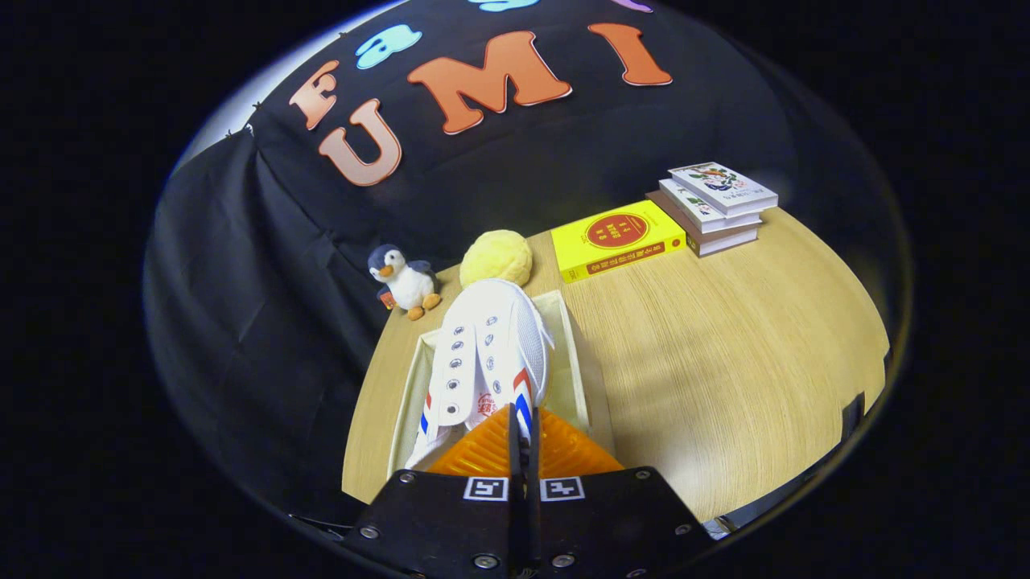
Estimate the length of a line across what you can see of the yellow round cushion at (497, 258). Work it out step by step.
True size ~ 14.3 cm
Edge pixels: (464, 259), (533, 257)
Size in the image = sqrt((533 - 464)**2 + (259 - 257)**2) = 69 px
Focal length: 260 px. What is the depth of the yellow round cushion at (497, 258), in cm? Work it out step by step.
Distance from the camera = focal length * true size / size in the image = 260 * 14.3 / 69 = 53.9 cm
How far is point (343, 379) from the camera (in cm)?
86.3
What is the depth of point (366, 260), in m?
0.925
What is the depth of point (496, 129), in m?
0.565
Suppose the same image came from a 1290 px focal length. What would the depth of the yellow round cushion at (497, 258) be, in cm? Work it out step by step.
Distance from the camera = focal length * true size / size in the image = 1290 * 14.3 / 69 = 267.3 cm
